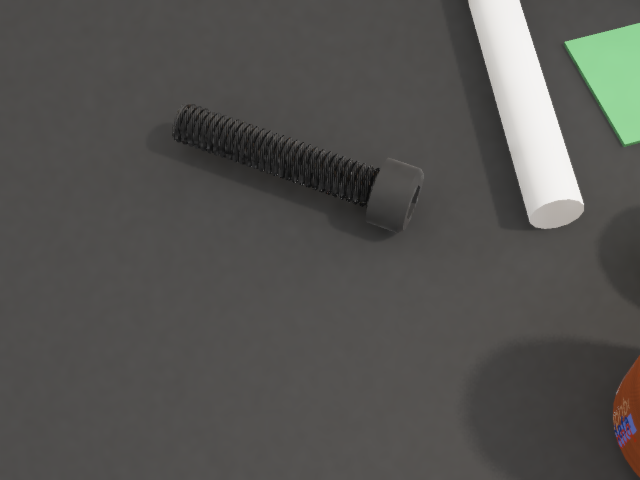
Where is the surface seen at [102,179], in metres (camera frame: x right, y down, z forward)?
(-0.104, -0.029, 0.460)

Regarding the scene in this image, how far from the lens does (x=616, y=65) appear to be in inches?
19.39

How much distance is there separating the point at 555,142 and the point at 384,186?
0.277ft

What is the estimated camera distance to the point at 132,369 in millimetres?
410

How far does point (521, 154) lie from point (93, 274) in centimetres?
20.3

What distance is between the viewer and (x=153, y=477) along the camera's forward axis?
38.7 centimetres

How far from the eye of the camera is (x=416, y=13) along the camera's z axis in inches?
20.23

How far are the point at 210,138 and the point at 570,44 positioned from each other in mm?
196

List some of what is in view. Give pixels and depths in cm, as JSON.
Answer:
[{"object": "bolt", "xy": [306, 165], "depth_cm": 43.7}]

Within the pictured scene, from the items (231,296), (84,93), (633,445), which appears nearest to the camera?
(633,445)

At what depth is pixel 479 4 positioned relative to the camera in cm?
49.0

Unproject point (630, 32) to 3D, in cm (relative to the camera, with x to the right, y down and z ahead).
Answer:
(16.3, -10.9, 50.4)

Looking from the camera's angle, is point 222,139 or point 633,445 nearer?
point 633,445

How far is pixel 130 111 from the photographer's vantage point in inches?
18.92

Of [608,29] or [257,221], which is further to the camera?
[608,29]

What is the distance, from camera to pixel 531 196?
0.43 m

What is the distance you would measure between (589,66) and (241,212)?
0.20m

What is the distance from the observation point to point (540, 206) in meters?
0.43
